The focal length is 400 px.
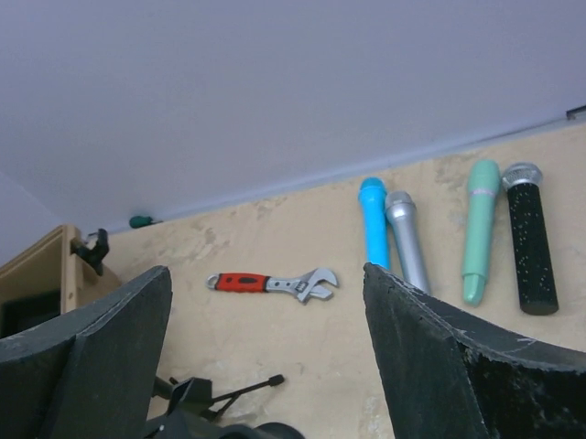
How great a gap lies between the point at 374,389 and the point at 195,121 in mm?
544

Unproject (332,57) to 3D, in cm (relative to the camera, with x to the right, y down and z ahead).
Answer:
(6.1, -25.3, 62.6)

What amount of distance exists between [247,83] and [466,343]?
0.657 m

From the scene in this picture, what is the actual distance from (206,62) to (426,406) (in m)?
0.655

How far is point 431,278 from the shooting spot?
577mm

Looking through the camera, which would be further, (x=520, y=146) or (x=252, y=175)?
(x=252, y=175)

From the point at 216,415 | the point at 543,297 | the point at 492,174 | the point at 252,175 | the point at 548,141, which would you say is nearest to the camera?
the point at 543,297

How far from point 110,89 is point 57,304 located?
44.4 centimetres

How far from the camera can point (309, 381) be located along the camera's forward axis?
0.547m

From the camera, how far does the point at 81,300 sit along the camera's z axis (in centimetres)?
62.4

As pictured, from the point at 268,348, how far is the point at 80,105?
566mm

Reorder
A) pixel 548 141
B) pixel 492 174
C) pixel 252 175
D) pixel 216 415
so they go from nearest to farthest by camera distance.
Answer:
pixel 216 415 < pixel 492 174 < pixel 548 141 < pixel 252 175

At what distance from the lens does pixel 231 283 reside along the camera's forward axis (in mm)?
698

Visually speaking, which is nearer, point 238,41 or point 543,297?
point 543,297

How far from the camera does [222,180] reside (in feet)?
2.795

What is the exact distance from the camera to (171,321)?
71.5cm

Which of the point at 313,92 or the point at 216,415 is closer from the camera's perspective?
the point at 216,415

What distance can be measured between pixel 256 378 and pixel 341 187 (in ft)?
1.236

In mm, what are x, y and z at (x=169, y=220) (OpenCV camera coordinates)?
(-291, 4, 922)

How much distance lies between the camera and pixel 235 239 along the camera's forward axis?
0.791 meters

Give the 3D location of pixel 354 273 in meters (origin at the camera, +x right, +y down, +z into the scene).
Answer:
(0.096, 0.085, 0.632)

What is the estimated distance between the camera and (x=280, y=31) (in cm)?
60.1

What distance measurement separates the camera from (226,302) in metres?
0.694
